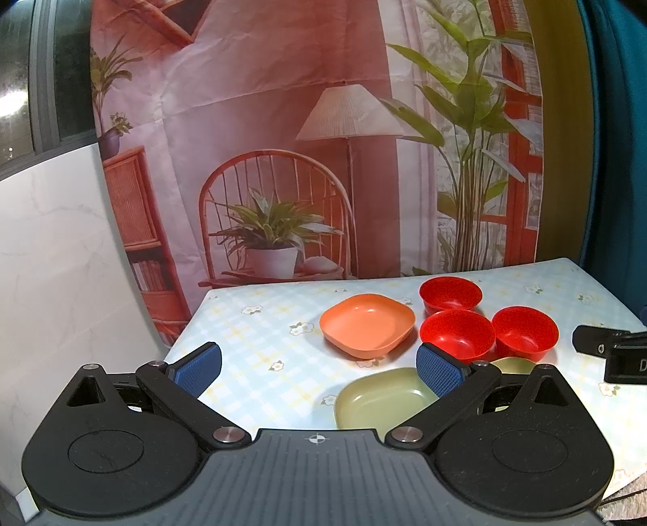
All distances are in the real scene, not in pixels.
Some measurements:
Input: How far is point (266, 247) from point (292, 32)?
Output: approximately 560 mm
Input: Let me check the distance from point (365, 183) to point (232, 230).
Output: approximately 370 mm
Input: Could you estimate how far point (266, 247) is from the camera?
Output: approximately 796 mm
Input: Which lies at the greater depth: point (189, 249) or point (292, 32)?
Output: point (189, 249)
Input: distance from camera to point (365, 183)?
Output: approximately 685 mm
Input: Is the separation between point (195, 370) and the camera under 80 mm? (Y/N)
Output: N
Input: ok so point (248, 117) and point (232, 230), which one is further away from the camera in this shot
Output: point (232, 230)
